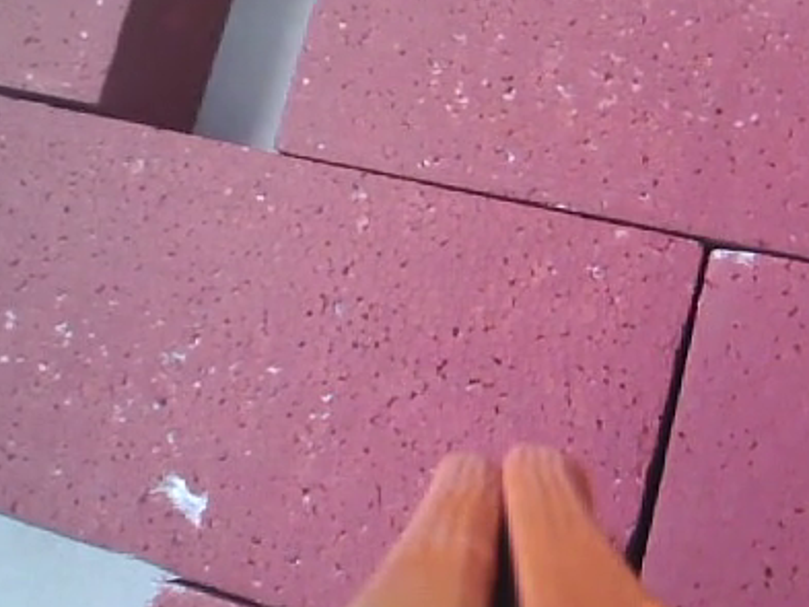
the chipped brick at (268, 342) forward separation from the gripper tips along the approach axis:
16 cm
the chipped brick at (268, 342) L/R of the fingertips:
left
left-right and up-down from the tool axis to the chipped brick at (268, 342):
7 cm to the left; 5 cm down
